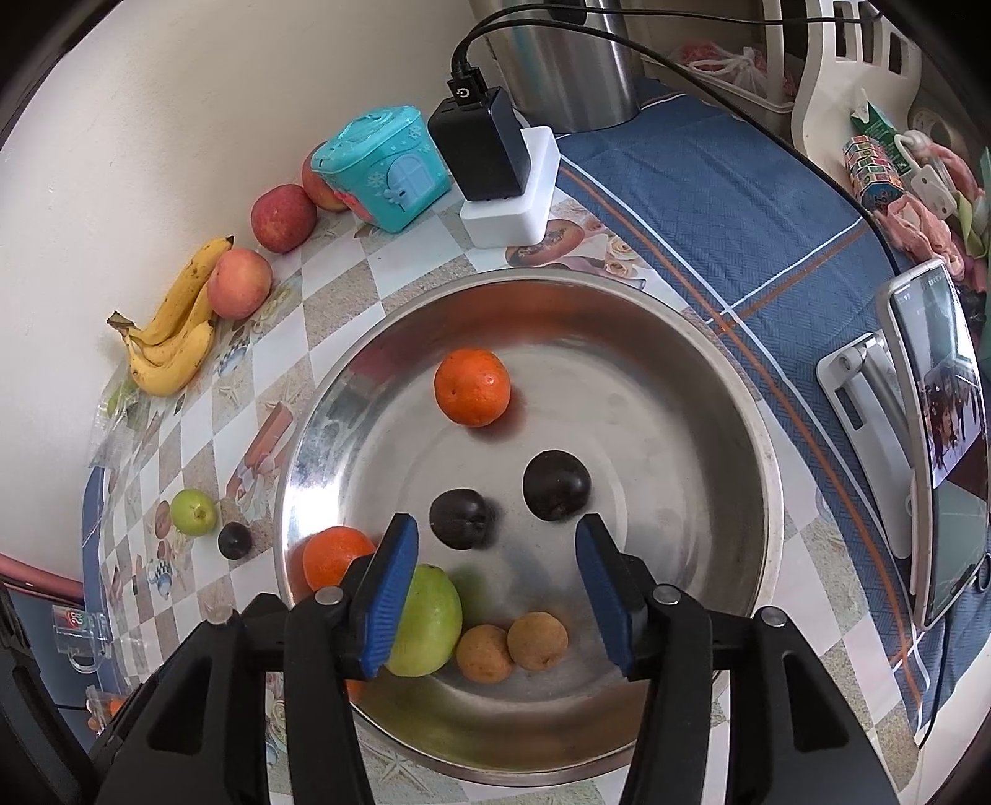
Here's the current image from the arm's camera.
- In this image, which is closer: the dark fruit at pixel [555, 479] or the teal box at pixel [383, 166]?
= dark fruit
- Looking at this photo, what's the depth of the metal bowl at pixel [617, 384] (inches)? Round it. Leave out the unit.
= 7
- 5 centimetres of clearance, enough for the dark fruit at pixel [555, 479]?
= yep
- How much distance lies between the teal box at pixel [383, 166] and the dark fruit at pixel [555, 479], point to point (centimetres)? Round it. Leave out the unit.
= 24
